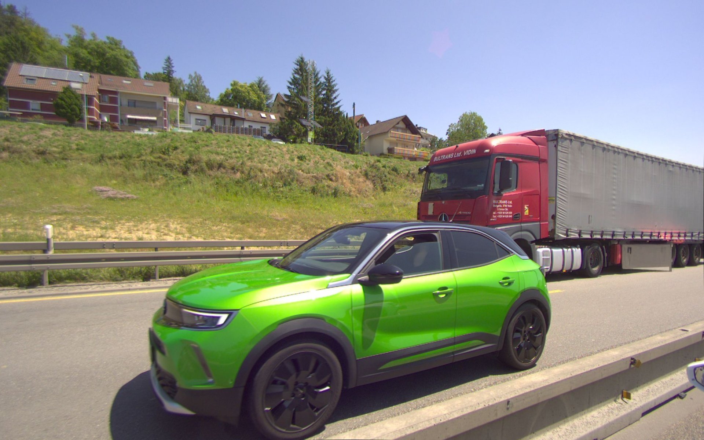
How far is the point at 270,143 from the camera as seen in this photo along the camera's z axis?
36485mm

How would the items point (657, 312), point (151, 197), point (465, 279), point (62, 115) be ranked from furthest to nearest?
point (62, 115)
point (151, 197)
point (657, 312)
point (465, 279)

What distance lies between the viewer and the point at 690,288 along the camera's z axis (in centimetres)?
871

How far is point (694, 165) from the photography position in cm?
1503

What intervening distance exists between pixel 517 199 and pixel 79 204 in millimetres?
21669

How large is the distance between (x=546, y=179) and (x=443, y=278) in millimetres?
7819

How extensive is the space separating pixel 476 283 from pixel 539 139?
781 cm

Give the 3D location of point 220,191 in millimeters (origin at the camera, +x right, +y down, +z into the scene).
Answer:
(-10227, -2298, 27605)

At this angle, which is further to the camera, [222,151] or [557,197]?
[222,151]

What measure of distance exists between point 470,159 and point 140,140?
3519 cm

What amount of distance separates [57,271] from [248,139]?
3005 cm

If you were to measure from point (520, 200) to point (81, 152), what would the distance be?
36322 millimetres

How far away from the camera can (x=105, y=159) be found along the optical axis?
98.8 ft

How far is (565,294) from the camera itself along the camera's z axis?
4194mm

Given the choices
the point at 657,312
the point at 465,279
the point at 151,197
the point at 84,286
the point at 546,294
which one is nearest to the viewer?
the point at 465,279

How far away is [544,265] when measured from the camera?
4044 mm

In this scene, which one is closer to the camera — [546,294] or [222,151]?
[546,294]

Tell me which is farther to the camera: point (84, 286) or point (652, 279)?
point (652, 279)

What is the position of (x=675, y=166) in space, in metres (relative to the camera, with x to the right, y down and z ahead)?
(12.30, -2.08, 13.86)

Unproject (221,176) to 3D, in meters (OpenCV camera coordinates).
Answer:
(-10.94, -3.62, 29.70)

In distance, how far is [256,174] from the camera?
31469 mm

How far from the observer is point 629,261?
12213 millimetres

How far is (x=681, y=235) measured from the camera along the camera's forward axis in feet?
47.2
